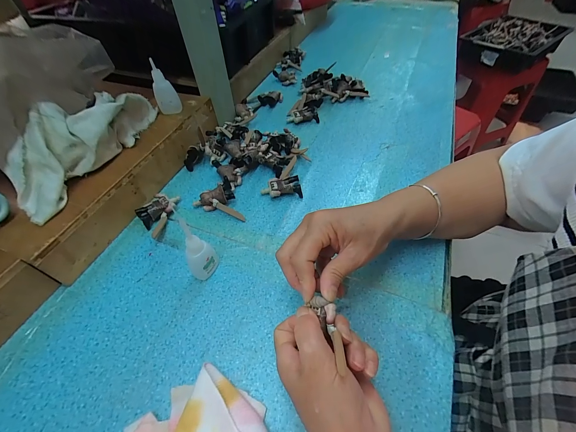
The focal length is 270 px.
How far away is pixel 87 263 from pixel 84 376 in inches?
5.24

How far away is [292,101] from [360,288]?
426 mm

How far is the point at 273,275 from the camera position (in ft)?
1.052

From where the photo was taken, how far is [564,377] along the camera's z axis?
0.556 feet

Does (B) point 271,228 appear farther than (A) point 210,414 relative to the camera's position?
Yes

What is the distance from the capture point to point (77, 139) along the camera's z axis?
1.070ft

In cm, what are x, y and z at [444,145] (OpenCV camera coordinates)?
(27.2, -12.2, 46.7)

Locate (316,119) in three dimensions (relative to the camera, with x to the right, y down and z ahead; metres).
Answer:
(0.055, -0.184, 0.513)

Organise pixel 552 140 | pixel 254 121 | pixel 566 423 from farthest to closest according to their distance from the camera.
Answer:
pixel 254 121 > pixel 552 140 > pixel 566 423

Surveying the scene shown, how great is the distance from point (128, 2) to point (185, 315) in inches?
21.53

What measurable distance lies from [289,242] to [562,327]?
0.209 metres

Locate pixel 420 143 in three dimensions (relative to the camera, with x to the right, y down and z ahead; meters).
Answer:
(0.235, -0.128, 0.475)

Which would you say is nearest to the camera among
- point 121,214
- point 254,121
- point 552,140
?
point 552,140

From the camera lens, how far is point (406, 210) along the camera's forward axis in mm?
270

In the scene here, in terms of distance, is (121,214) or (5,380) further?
(121,214)

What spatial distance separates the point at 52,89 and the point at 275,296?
382 millimetres

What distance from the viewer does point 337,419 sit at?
177 mm

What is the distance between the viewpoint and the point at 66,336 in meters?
0.283

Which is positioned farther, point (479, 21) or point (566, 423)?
point (479, 21)

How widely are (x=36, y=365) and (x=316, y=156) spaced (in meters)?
0.434

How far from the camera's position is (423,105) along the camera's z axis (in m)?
0.553

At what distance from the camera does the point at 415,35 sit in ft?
2.845

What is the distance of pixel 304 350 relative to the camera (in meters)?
0.206
